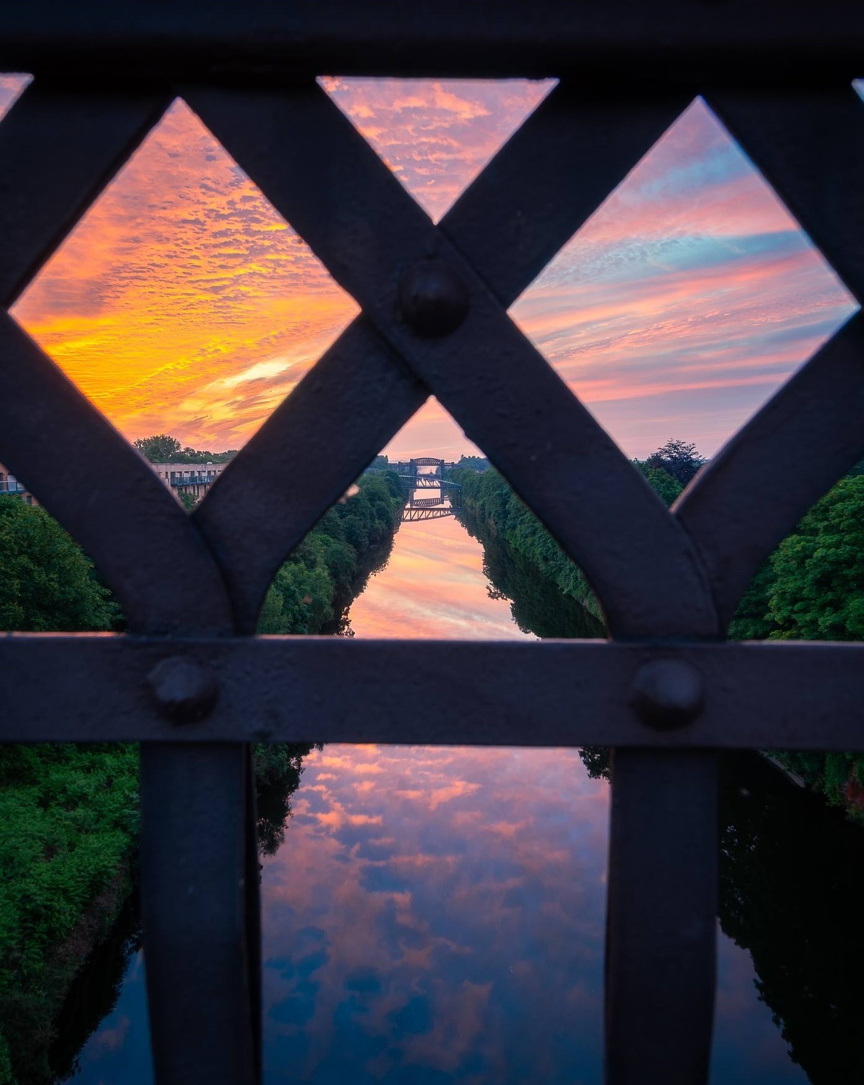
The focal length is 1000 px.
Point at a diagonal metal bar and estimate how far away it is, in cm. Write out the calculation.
Position in the image: (471, 359)
Opposite edges: (197, 90), (704, 632)
Span in pixels = √((704 − 197)² + (632 − 90)²) = 742 px
Physical span ≈ 45.0 cm
Depth = focal length × physical span ÷ span in pixels = 1000 × 45.0 ÷ 742 = 60.6 cm
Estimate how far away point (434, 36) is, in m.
0.607
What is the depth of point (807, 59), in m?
0.607
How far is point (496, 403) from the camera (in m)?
0.608
